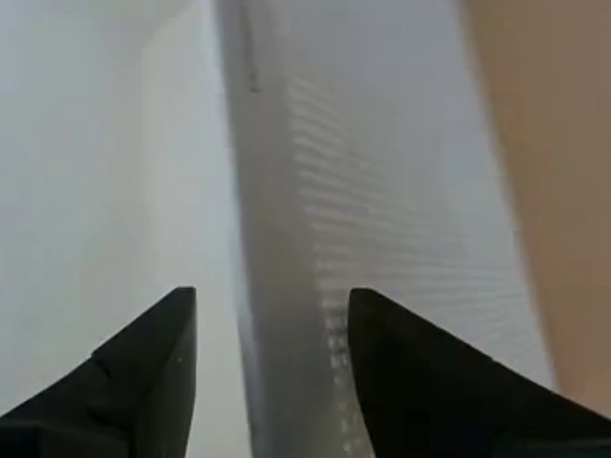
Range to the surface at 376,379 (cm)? 9.3
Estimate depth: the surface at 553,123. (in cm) 29.2
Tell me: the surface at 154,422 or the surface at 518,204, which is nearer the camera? surface at 154,422
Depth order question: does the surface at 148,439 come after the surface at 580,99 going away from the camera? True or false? False
